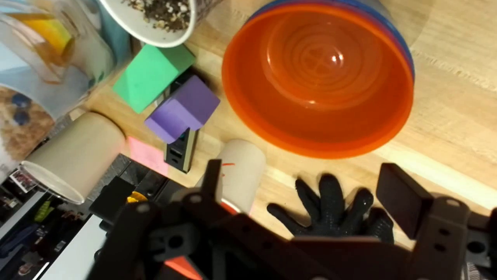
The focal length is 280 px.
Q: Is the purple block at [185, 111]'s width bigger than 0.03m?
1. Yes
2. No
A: 1.
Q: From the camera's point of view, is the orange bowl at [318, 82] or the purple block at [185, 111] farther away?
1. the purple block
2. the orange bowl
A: 1.
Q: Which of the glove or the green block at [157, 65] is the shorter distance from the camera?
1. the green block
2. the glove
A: 1.
